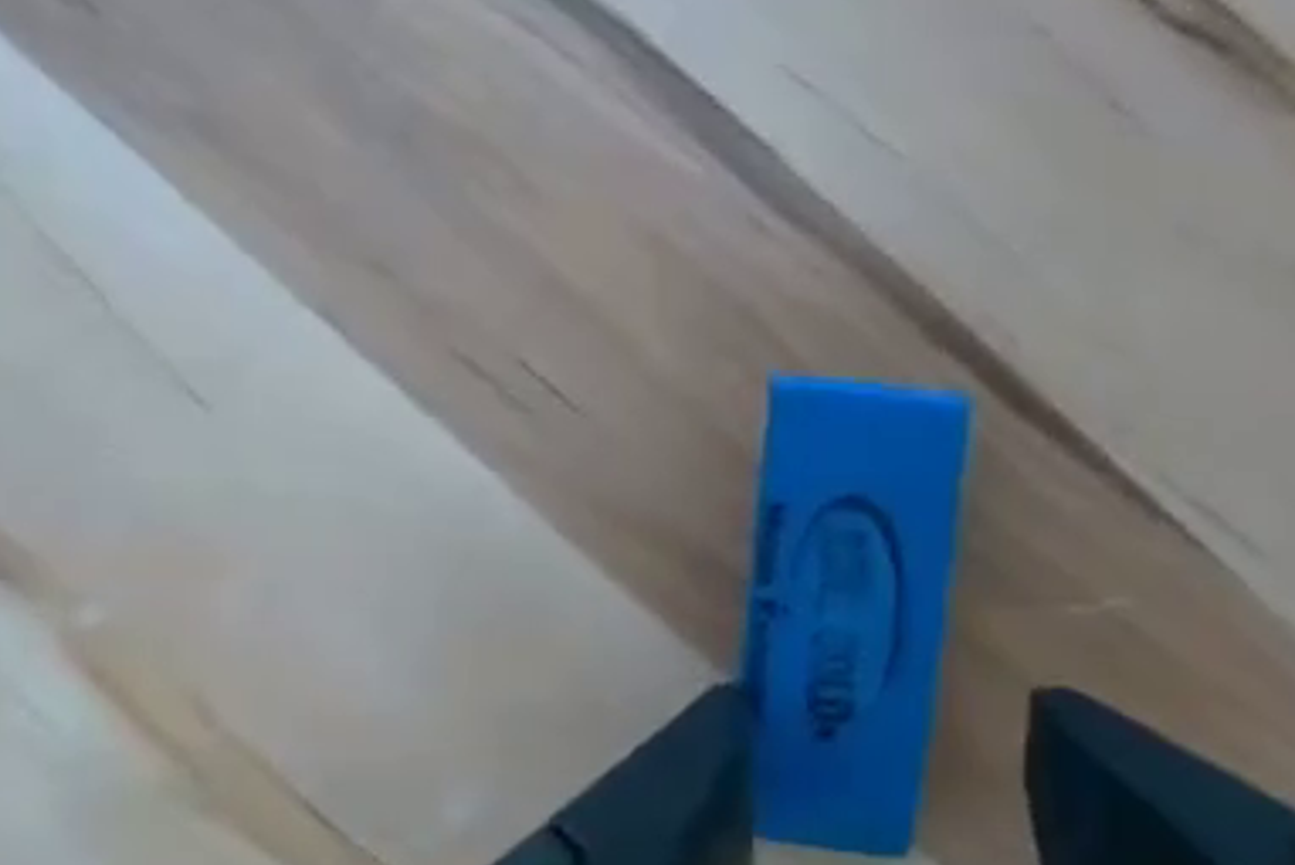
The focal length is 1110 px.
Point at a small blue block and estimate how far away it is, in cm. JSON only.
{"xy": [866, 442], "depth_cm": 10.4}
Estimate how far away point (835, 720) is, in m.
0.109
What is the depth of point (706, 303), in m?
0.110
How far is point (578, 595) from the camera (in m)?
0.117
